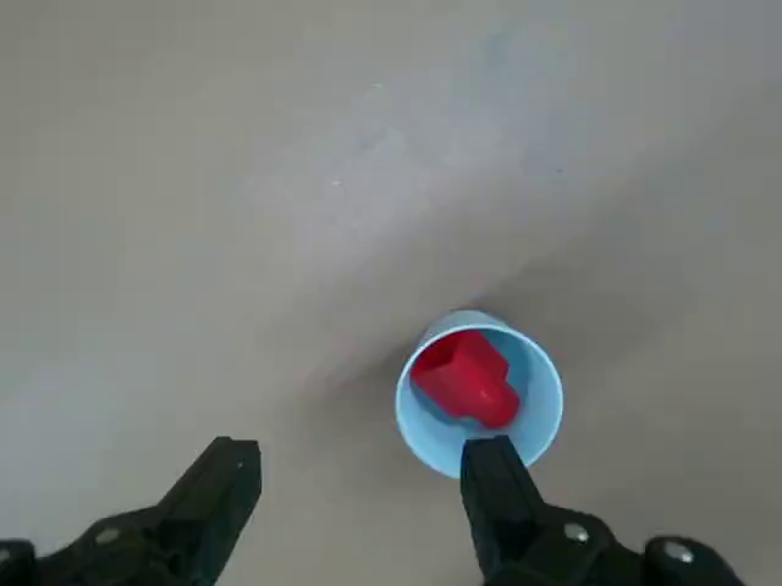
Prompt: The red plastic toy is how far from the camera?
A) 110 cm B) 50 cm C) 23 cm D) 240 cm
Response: C

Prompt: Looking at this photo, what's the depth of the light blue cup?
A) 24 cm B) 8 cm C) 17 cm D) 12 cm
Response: A

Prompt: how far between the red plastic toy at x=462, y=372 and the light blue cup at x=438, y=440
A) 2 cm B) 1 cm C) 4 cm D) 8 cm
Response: C

